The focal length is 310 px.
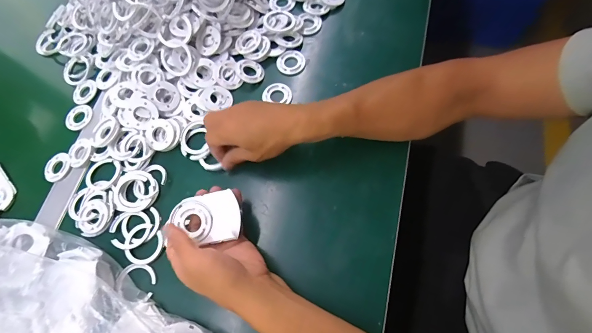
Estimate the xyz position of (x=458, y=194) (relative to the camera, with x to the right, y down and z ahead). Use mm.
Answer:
(277, 48, 524)

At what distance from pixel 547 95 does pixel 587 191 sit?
104 mm

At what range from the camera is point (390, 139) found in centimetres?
39.5

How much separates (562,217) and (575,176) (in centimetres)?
3.9

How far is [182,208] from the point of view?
0.37m

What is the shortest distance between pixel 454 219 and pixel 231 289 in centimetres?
40.4

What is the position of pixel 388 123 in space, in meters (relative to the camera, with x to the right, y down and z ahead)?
(0.113, -0.052, 0.374)

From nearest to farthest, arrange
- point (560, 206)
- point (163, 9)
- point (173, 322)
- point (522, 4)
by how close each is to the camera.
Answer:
point (560, 206) < point (173, 322) < point (163, 9) < point (522, 4)

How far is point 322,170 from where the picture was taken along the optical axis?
415 mm

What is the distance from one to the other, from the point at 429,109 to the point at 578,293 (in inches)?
8.63

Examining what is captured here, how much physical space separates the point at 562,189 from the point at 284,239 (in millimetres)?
295

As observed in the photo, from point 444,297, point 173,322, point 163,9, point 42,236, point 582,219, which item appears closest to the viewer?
point 582,219

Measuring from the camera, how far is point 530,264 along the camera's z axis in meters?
0.35

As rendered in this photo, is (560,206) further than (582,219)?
Yes

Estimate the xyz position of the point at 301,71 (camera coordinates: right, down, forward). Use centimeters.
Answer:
(0.8, -14.6, 47.5)

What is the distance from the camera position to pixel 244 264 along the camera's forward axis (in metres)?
0.33

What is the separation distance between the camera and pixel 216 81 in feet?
1.53

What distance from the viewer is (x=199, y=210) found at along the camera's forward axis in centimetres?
36.4

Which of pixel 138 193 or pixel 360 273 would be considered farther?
pixel 138 193

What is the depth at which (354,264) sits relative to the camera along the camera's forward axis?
37.5 centimetres

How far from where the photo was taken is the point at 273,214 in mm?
404

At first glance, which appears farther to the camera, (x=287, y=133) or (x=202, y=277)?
(x=287, y=133)

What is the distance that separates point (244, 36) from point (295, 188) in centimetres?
26.3
